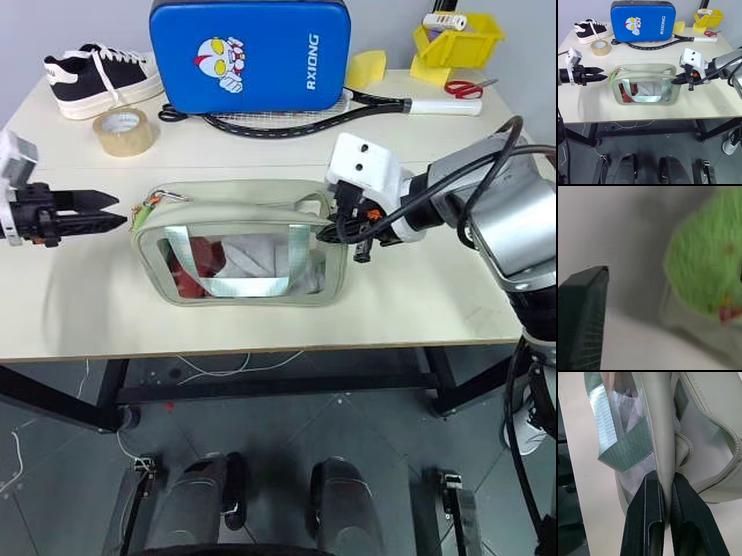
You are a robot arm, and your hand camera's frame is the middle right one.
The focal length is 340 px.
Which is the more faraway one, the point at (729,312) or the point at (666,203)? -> the point at (666,203)
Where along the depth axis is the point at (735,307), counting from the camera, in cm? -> 12.1 centimetres
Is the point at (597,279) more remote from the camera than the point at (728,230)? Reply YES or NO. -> NO
